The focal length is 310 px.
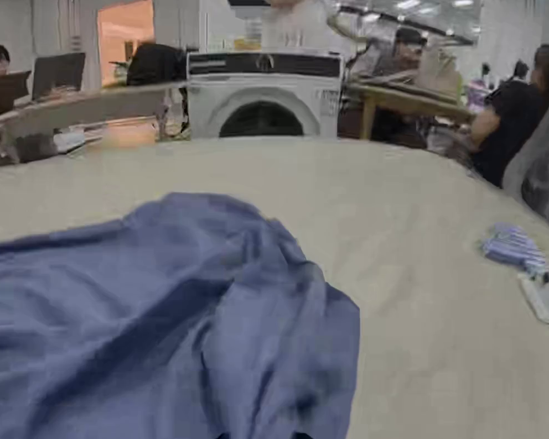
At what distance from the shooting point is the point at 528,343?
0.754 ft

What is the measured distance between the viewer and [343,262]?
0.330 meters

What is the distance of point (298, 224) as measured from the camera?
405 mm

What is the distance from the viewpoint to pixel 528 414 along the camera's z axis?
0.526ft

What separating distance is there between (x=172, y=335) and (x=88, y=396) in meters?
0.064

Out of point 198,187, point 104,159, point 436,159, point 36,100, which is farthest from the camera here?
point 36,100

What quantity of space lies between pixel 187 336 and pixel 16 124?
54.75 inches

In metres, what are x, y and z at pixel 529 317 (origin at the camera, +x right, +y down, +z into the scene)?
(0.287, 0.087, 0.265)

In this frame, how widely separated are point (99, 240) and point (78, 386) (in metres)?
0.214

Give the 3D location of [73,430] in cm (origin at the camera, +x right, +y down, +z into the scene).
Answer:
(-10.9, 10.6, 11.7)

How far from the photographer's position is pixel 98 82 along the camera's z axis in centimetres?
525.2

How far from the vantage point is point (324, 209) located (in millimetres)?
457

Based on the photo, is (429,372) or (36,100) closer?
(429,372)

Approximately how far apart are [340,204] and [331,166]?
0.222m

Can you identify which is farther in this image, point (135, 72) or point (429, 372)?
point (135, 72)

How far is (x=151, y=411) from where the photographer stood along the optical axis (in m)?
0.132

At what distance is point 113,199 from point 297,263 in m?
0.374

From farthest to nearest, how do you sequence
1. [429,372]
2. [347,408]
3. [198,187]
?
[198,187] → [429,372] → [347,408]

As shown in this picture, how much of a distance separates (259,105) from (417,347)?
1166 mm

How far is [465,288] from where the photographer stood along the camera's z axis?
302 millimetres

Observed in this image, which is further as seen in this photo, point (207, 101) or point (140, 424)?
point (207, 101)

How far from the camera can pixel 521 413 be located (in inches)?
6.37

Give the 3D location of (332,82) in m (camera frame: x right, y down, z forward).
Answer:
(0.224, -0.549, 1.183)
